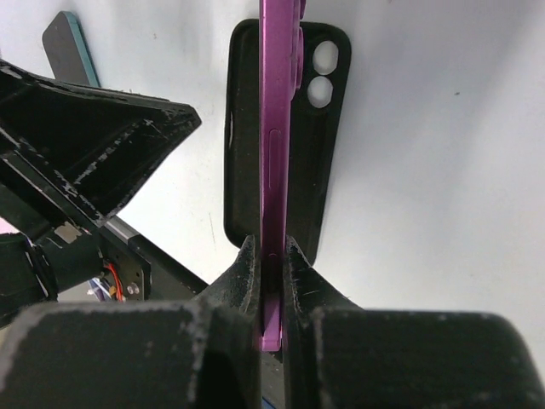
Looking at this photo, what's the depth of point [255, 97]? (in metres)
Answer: 0.214 m
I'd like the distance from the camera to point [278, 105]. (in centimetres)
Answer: 8.7 cm
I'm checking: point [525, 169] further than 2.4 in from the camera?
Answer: yes
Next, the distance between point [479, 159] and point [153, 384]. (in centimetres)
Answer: 16.3 cm
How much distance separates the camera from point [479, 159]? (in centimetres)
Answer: 15.0 cm
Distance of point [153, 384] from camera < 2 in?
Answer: yes
